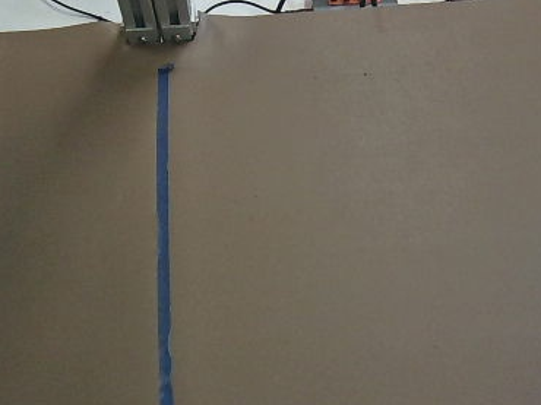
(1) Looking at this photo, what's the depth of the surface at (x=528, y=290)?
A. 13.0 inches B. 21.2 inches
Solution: B.
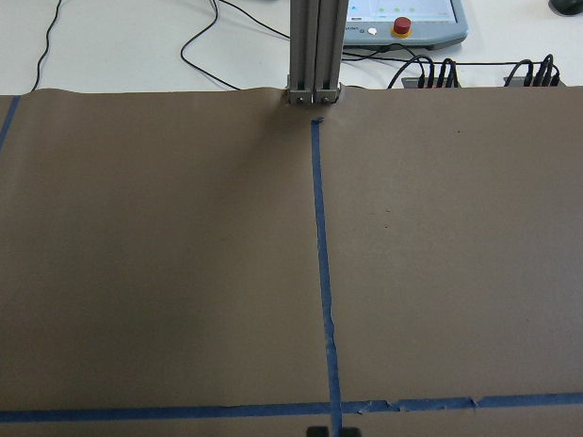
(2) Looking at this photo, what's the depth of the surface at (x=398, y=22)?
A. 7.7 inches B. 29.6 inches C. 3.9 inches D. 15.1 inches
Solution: B.
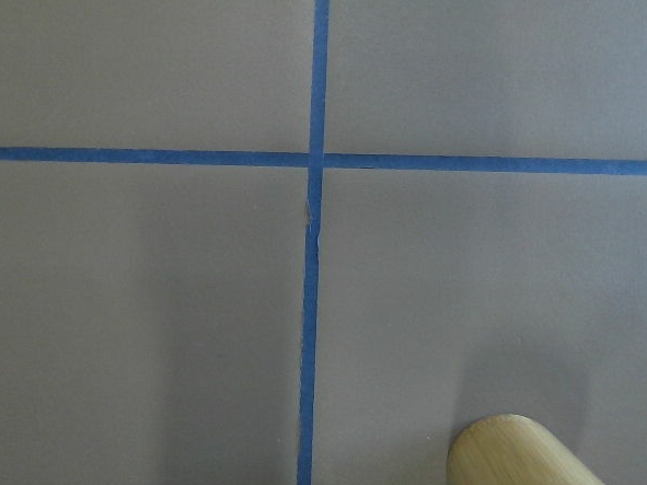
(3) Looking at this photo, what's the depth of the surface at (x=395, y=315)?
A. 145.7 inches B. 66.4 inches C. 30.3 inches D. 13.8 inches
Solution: D.
